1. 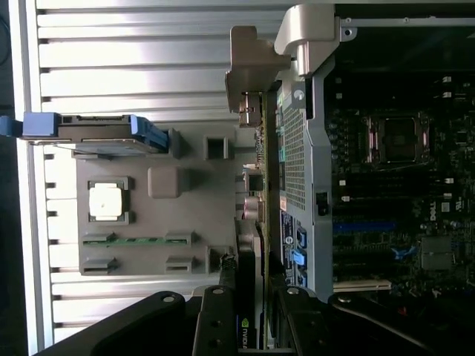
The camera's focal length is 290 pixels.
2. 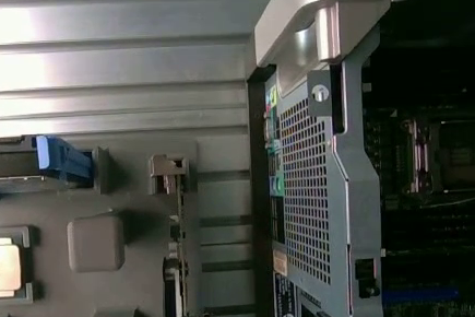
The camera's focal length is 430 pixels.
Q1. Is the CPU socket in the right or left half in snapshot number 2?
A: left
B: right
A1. B: right

